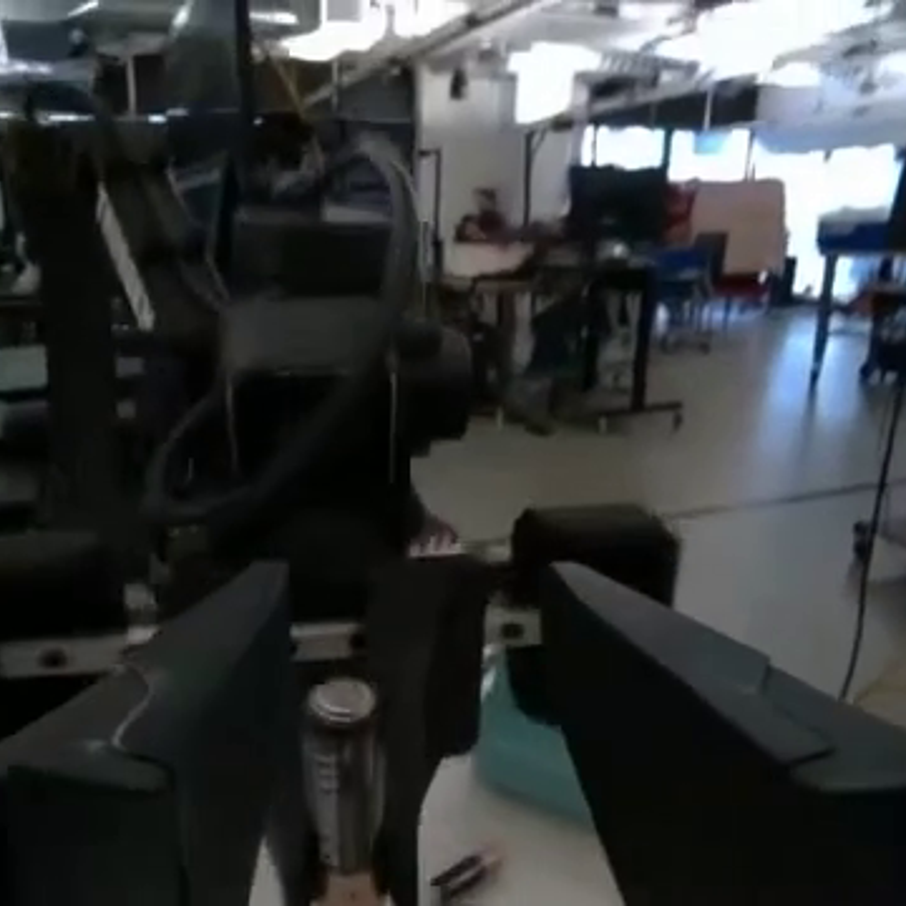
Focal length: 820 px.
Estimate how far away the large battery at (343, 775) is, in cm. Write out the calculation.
Physical size ≈ 1.4 cm
Edges: (308, 775), (381, 775)
Apparent size = 381 − 308 = 73 px
Distance = focal length × physical size / apparent size = 820 × 1.4 / 73 = 15.7 cm
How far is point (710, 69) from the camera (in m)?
5.468
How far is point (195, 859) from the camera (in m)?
0.065
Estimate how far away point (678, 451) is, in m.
4.330
